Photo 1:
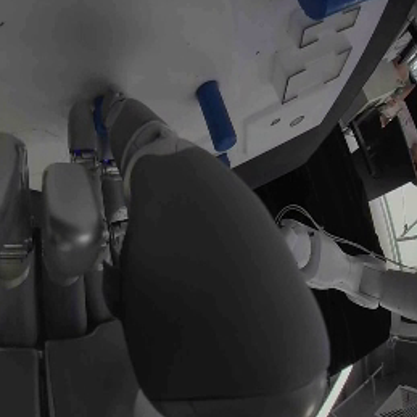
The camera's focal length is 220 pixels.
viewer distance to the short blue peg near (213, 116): 132 mm
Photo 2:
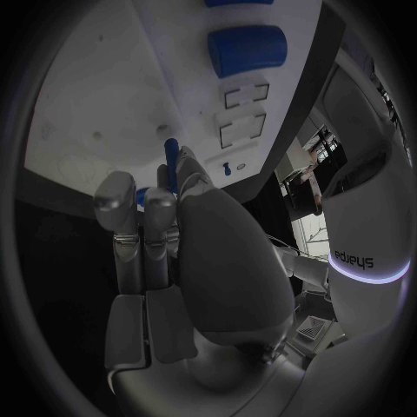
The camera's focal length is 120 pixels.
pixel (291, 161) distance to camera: 1150 mm
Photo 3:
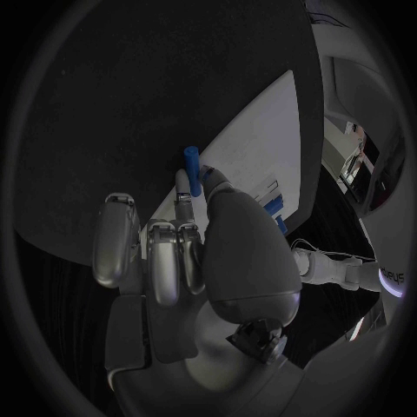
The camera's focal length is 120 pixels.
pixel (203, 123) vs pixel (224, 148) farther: Pixel (224, 148)
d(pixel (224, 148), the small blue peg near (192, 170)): 42 mm
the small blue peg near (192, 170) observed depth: 124 mm
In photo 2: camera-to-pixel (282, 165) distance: 1268 mm
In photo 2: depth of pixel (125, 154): 121 mm
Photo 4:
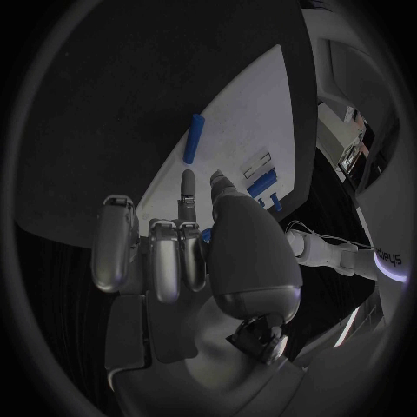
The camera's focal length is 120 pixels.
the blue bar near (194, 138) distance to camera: 126 mm
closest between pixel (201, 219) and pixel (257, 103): Pixel (257, 103)
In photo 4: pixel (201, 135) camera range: 140 mm
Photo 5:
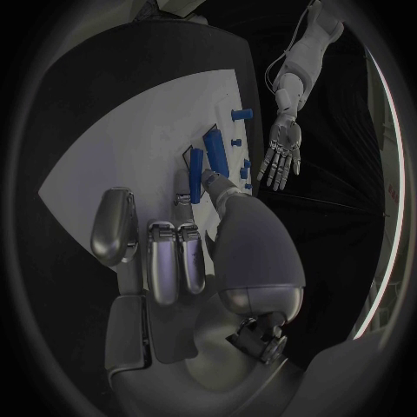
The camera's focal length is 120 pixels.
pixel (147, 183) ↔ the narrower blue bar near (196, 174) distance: 54 mm
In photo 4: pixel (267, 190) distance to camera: 275 mm
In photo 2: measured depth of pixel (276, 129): 179 mm
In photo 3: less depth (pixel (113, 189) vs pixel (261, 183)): Pixel (113, 189)
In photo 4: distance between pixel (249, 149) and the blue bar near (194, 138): 97 mm
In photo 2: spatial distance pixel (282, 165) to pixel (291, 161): 138 mm
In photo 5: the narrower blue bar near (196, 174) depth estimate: 127 mm
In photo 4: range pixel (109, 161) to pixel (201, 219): 213 mm
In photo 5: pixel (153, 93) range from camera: 89 mm
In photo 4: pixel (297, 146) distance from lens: 190 mm
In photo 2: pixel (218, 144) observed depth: 183 mm
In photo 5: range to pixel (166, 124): 108 mm
